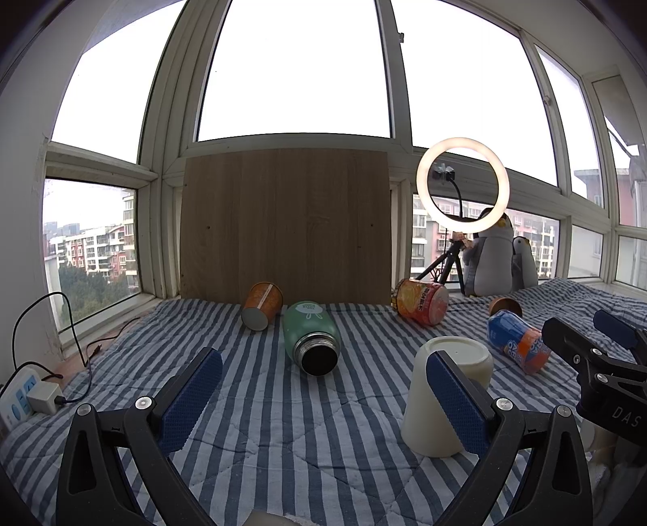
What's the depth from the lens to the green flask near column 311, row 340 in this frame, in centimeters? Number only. 29.2
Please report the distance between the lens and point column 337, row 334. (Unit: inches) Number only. 12.7
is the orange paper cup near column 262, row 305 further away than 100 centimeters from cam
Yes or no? No.
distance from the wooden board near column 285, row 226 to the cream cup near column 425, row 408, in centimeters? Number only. 50.3
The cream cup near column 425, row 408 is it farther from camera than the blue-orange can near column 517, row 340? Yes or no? No.
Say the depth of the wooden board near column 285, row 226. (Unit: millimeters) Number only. 582
